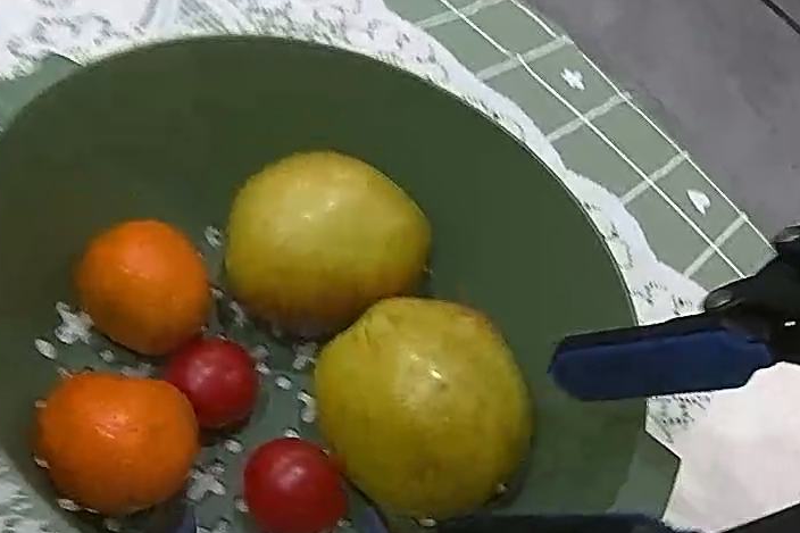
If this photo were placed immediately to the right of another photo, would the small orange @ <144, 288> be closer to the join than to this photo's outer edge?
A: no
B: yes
B
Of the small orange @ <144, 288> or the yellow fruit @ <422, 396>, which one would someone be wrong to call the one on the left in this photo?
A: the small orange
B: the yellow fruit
B
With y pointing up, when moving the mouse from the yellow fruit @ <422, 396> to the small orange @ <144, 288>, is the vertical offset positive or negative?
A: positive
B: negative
A
